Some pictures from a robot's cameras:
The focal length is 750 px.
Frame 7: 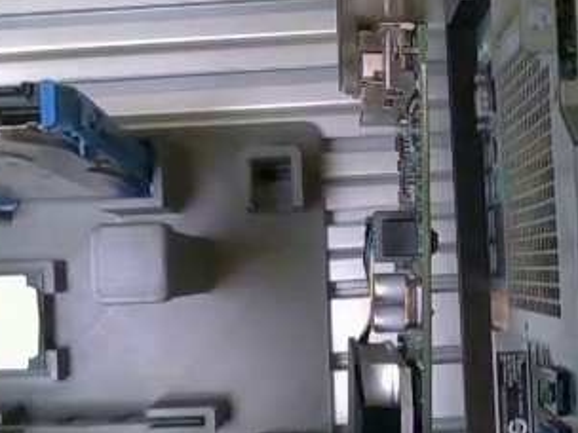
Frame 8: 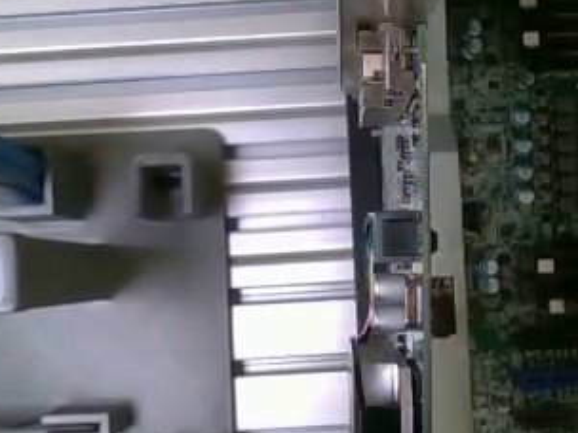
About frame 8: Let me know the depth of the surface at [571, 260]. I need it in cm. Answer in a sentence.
The depth is 37.8 centimetres.

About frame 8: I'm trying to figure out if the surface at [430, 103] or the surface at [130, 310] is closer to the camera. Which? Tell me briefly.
The surface at [430, 103], it seems.

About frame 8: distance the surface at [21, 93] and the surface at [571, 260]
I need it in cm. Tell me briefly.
31.1 centimetres

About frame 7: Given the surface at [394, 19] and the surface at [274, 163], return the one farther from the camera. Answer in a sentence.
The surface at [274, 163] is deeper.

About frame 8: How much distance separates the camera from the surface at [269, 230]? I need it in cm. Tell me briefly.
41.4 centimetres.

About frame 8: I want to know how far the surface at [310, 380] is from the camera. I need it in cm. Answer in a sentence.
The camera is 40.6 centimetres from the surface at [310, 380].

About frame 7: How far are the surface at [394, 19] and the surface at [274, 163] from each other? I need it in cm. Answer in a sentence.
I'd say 22.1 centimetres.

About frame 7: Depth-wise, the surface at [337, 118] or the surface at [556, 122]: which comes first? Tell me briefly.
The surface at [556, 122], I think.

